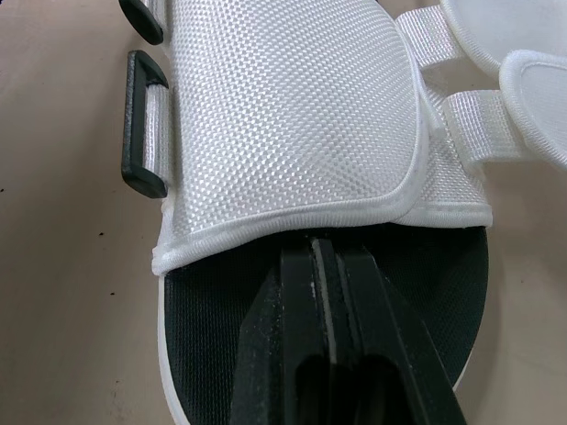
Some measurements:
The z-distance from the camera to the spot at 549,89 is 0.106 m.
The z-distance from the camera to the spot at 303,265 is 0.075 m.
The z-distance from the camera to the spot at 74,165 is 0.141 m.
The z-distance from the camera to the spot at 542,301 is 0.129 m.
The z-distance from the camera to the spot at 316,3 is 0.106 m.
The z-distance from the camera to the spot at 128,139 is 0.079 m.
